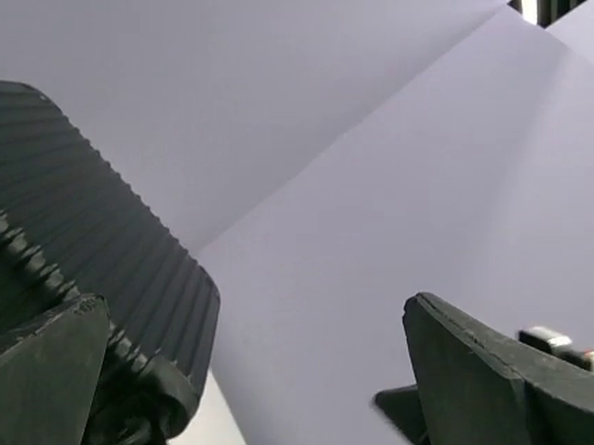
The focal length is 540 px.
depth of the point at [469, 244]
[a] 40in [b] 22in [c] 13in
a
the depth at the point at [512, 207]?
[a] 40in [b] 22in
a
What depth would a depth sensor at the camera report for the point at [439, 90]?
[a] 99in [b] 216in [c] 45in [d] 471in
c
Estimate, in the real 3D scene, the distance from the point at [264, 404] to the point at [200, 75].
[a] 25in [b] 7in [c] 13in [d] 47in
a
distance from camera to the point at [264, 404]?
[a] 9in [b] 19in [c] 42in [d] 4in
c
